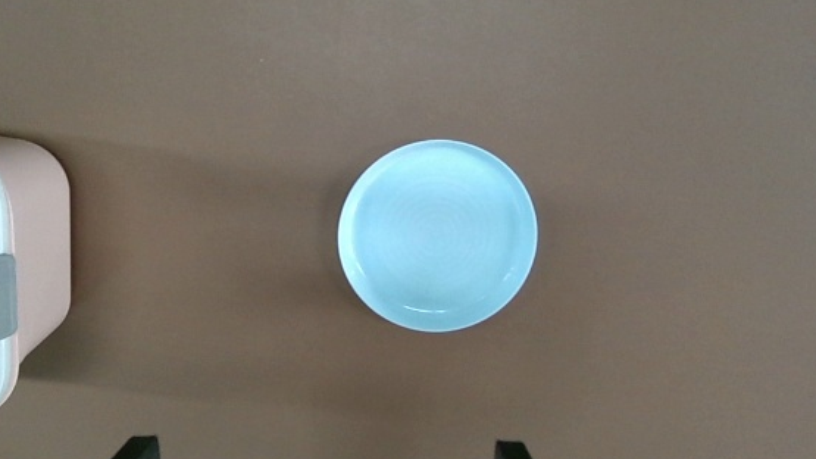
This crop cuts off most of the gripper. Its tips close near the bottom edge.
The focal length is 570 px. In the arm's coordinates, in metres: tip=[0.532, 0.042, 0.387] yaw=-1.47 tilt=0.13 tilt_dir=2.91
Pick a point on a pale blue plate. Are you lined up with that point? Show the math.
Pale blue plate: pixel (435, 233)
Going straight down, the gripper lands at: (371, 212)
Gap right in the image ≈ 0.060 m
Gap up in the image ≈ -0.020 m
Image right, in the arm's axes = (cos(yaw), sin(yaw)) = (cos(-1.47), sin(-1.47)) = (0.101, -0.995)
Image up, in the arm's axes = (-sin(yaw), cos(yaw)) = (0.995, 0.101)
Move = gap right * image right + gap up * image up = 0.060 * (0.101, -0.995) + (-0.020) * (0.995, 0.101) = (-0.014, -0.062) m
New position = tip + move = (0.532, 0.042) + (-0.014, -0.062) = (0.518, -0.020) m
Distance to move = sqrt((-0.014)^2 + (-0.062)^2) = 0.064 m
Lined up (within 0.02 m)? 0.064 >= 0.02, so no
